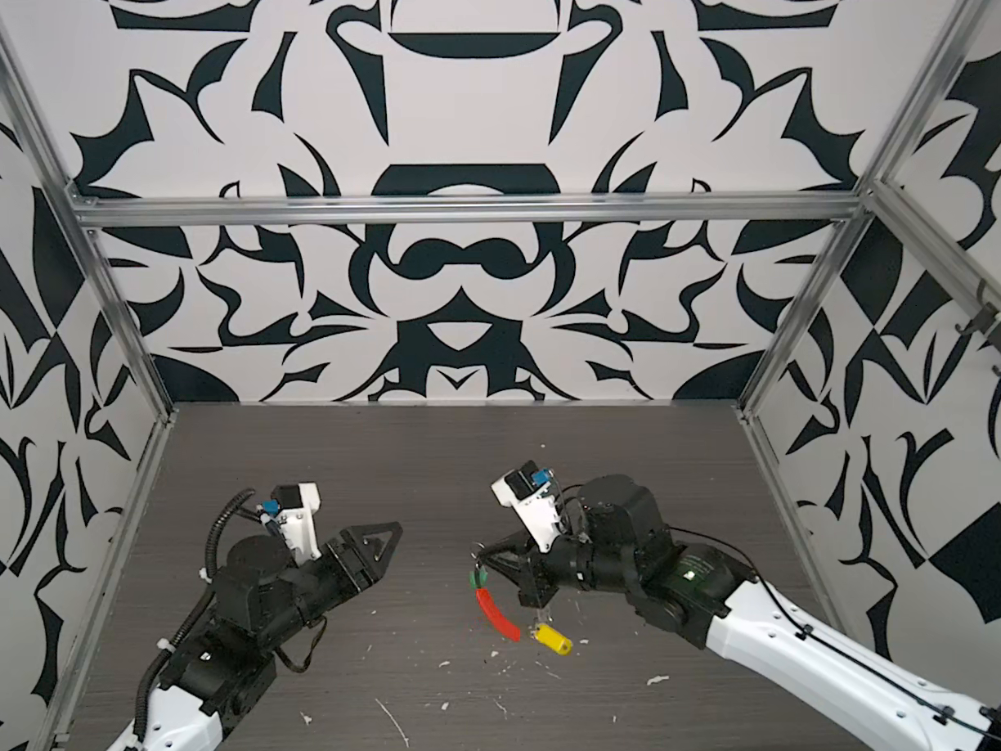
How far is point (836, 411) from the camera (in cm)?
102.1
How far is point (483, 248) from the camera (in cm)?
102.4
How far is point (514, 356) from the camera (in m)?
1.18
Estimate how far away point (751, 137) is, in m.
0.89
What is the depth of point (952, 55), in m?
0.78
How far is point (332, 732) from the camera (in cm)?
84.4
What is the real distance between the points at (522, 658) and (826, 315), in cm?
77.6
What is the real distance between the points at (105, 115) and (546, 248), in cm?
67.6
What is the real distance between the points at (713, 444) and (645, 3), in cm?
74.2
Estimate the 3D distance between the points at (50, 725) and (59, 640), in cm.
12.0
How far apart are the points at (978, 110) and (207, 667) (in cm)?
109.5
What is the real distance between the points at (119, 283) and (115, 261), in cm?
5.2
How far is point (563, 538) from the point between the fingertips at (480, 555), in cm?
11.9
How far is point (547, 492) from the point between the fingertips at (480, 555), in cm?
12.9
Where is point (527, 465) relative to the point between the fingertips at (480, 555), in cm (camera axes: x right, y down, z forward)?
4.3, -10.8, -8.7
